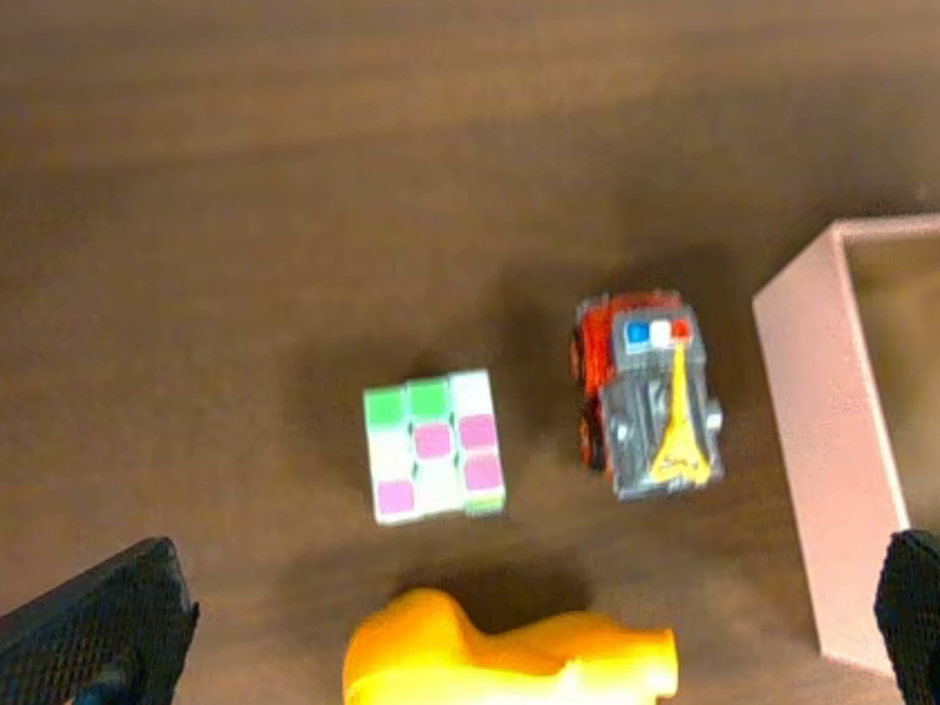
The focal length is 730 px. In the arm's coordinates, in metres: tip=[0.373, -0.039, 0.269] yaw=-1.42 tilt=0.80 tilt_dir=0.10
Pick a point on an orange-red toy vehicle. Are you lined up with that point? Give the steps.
Orange-red toy vehicle: at (652, 419)
Where the gripper would land if it went straight down: (508, 574)
Offset right in the picture ≈ 0.061 m
Offset up in the picture ≈ 0.065 m
Picture right, in the arm's axes = (cos(yaw), sin(yaw)) = (cos(-1.42), sin(-1.42)) = (0.150, -0.989)
Picture up, in the arm's axes = (-sin(yaw), cos(yaw)) = (0.989, 0.150)
Move = offset right · picture right + offset up · picture up = 0.061 · (0.150, -0.989) + 0.065 · (0.989, 0.150) = (0.073, -0.051) m
New position = tip + move = (0.373, -0.039) + (0.073, -0.051) = (0.446, -0.090) m
Distance to move = √(0.073² + (-0.051)²) = 0.089 m
Lined up (within 0.02 m)? 0.089 ≥ 0.02, so no
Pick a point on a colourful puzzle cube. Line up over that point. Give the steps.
Colourful puzzle cube: at (437, 473)
Where the gripper would land if it went straight down: (508, 574)
Offset right in the picture ≈ -0.032 m
Offset up in the picture ≈ 0.042 m
Picture right, in the arm's axes = (cos(yaw), sin(yaw)) = (cos(-1.42), sin(-1.42)) = (0.150, -0.989)
Picture up, in the arm's axes = (-sin(yaw), cos(yaw)) = (0.989, 0.150)
Move = offset right · picture right + offset up · picture up = -0.032 · (0.150, -0.989) + 0.042 · (0.989, 0.150) = (0.037, 0.038) m
New position = tip + move = (0.373, -0.039) + (0.037, 0.038) = (0.410, -0.001) m
Distance to move = √(0.037² + 0.038²) = 0.053 m
Lined up to begin with (within 0.02 m)? 0.053 ≥ 0.02, so no
